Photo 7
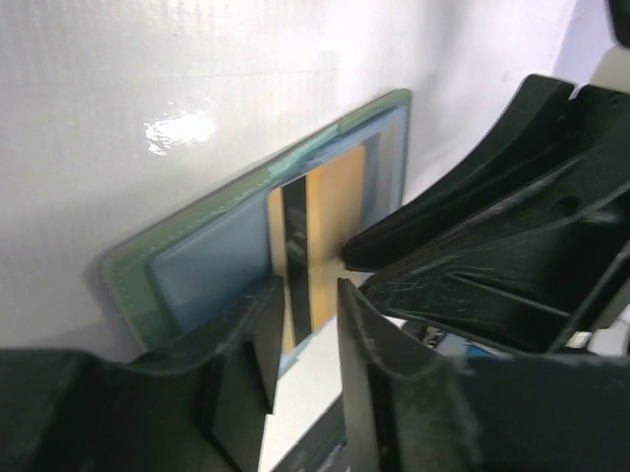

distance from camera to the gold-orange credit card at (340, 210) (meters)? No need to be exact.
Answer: 0.17
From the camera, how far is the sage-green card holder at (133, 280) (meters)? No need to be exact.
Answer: 0.11
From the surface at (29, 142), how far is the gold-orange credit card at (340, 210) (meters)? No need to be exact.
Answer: 0.12
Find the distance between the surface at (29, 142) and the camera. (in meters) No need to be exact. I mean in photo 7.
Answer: 0.08
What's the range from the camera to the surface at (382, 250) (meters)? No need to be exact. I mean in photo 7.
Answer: 0.18
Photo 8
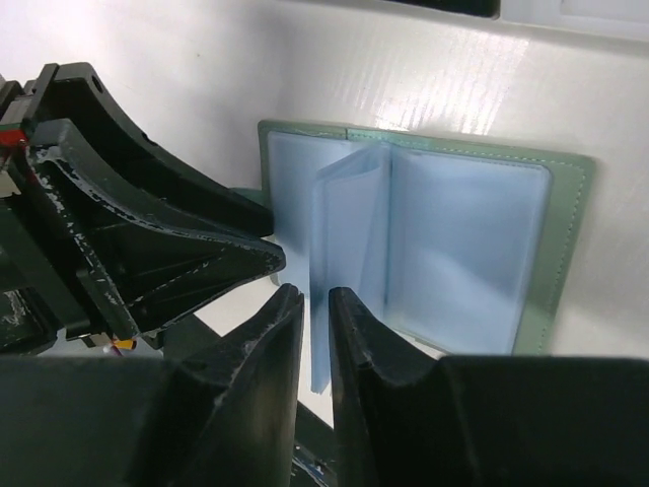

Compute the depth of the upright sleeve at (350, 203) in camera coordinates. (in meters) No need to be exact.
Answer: 0.15
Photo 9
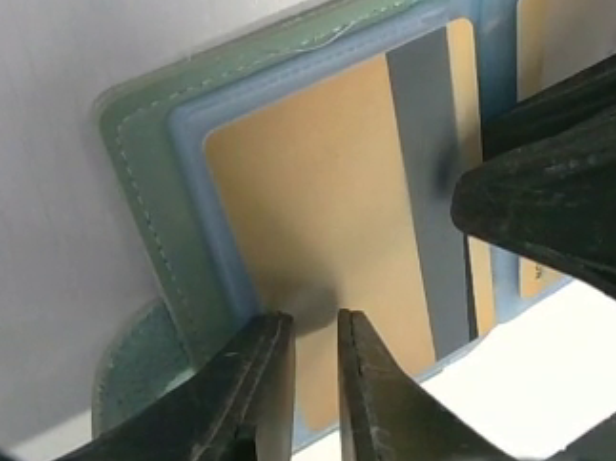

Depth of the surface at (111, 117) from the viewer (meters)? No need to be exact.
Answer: 0.12
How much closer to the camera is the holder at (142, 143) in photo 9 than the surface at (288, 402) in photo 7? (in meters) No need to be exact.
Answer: 0.09
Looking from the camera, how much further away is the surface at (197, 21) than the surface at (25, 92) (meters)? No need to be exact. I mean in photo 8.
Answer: 0.06
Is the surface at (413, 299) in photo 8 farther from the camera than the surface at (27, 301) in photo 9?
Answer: Yes
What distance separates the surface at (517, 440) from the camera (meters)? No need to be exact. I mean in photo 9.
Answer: 0.25
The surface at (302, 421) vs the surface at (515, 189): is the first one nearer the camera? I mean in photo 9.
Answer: No
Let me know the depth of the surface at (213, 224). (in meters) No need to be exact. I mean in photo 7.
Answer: 0.12
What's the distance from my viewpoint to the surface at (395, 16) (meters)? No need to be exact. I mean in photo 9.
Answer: 0.14
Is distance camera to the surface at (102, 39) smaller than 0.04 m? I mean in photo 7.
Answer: No
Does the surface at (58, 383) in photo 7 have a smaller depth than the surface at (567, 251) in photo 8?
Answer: Yes
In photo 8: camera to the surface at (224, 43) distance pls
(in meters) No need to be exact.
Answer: 0.21
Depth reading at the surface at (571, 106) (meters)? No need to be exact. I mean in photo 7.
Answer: 0.16
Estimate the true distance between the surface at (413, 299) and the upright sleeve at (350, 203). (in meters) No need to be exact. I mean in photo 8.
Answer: 0.07
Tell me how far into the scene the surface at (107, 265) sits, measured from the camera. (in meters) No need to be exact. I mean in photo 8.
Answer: 0.16
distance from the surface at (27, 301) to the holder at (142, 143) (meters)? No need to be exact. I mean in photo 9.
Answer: 0.03
